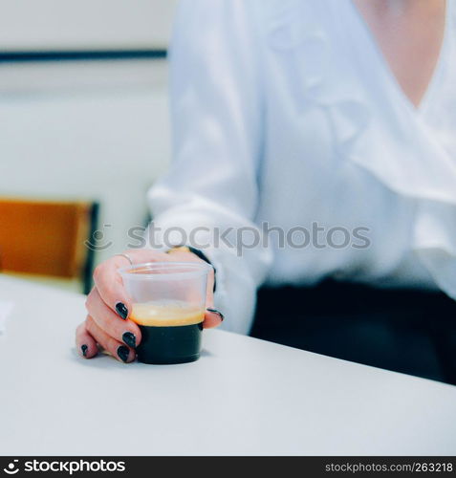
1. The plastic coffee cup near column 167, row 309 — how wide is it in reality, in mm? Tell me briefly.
Around 70 millimetres, I'd say.
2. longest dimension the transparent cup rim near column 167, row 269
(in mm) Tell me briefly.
Best guess, 67 millimetres.
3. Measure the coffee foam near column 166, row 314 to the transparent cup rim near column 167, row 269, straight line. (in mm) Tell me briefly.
It comes to 45 millimetres.
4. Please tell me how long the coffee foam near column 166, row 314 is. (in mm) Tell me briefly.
50 millimetres or so.
